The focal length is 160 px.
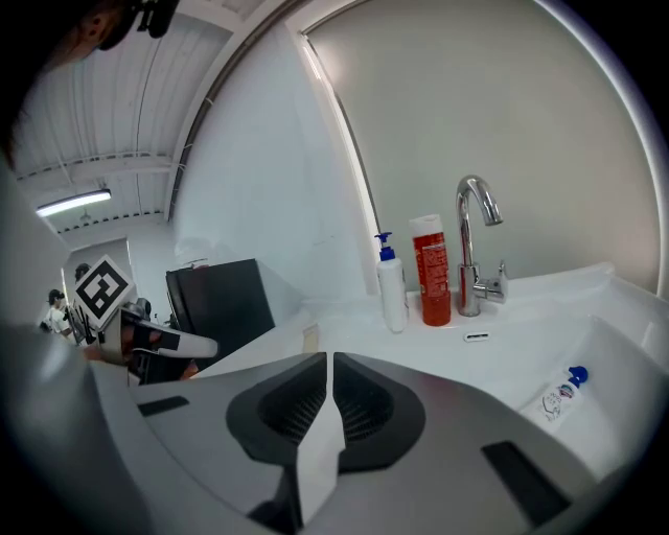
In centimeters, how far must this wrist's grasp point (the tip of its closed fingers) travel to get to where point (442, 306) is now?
27.5

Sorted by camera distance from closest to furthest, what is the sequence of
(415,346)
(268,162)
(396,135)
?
(415,346) → (396,135) → (268,162)

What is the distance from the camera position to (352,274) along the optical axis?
1.549 feet

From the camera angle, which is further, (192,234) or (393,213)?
(192,234)

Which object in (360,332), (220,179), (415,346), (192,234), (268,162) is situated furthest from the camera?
(192,234)

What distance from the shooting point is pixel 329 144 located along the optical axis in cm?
41.4

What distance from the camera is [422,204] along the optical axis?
17.75 inches

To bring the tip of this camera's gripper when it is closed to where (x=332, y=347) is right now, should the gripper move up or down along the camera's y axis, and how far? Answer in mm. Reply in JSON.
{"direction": "down", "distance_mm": 113}

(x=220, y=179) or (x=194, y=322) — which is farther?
(x=220, y=179)

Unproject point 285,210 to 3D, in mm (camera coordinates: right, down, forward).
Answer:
(-179, -228, 561)

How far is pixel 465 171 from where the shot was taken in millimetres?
356

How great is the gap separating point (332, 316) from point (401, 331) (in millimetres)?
230

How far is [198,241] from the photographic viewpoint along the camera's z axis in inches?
34.80

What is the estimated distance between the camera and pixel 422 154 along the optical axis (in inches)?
16.10

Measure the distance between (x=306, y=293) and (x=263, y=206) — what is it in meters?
0.415

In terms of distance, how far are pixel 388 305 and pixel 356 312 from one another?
0.161 m

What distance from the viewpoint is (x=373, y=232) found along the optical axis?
54.0 cm

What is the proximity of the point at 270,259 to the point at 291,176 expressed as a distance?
354 millimetres

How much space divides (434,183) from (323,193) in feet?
1.174

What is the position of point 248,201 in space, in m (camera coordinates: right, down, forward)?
(-0.412, -0.339, 0.675)

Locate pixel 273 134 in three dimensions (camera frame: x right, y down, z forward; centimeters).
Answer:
(-25.2, -57.6, 51.8)

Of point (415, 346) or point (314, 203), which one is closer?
point (415, 346)

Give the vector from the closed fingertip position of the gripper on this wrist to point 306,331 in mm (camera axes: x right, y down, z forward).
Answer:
(-66, 114, 310)

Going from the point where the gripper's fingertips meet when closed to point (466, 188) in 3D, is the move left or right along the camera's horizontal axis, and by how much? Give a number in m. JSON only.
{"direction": "right", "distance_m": 0.213}

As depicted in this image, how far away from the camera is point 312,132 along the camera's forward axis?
432 millimetres

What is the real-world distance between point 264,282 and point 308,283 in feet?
0.929

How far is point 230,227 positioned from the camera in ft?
2.649
